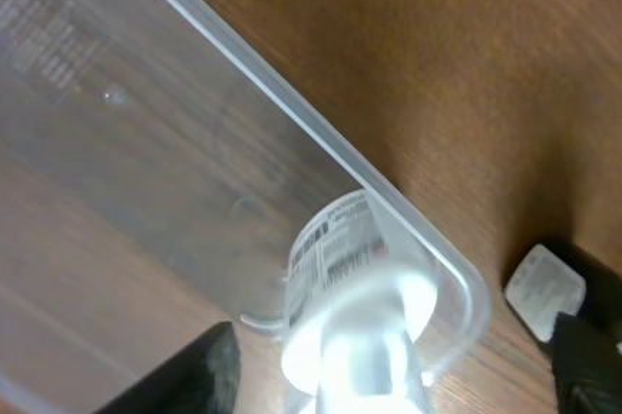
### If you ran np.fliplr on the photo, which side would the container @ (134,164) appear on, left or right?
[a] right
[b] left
a

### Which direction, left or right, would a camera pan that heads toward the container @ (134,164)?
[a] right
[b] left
b

